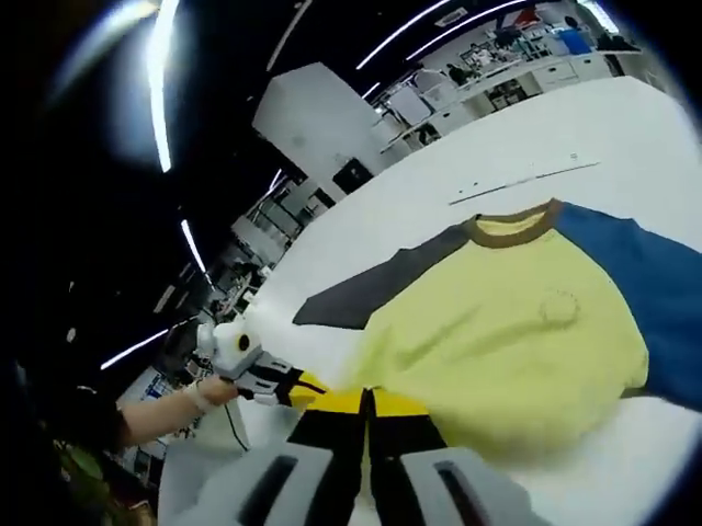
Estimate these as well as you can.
Compute the depth of the spot at pixel (297, 111) in camera coordinates. In meters, please. 2.28
What is the direct line distance between the spot at pixel (393, 353) and the spot at pixel (297, 111)? In meters, please. 3.15
what's the real distance the spot at pixel (276, 179) to the spot at pixel (314, 145)
In meters, please. 3.20
What's the camera's distance to the spot at pixel (477, 151)? In meters, please. 0.46
For this image, determine the depth of the spot at pixel (276, 179). In meters, please. 5.26
Estimate depth: the spot at pixel (314, 145). In meters, please. 2.61
how much further back is the spot at pixel (219, 255) compared to the spot at pixel (376, 381)
In meters, please. 4.83
